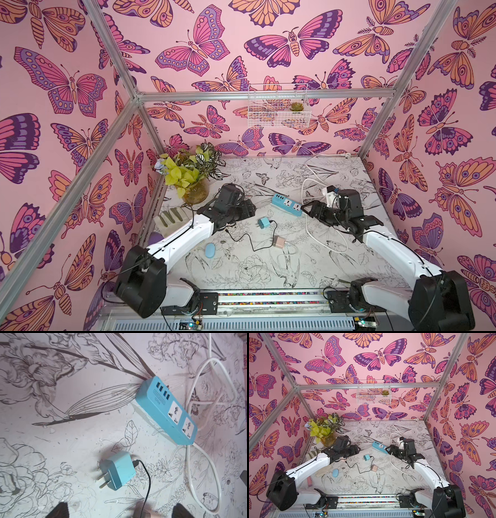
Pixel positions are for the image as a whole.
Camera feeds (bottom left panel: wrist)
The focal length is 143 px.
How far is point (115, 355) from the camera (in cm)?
25.0
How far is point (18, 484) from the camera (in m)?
0.170
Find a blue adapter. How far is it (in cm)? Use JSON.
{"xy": [118, 471], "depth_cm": 21.2}
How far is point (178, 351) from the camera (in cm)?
35.0
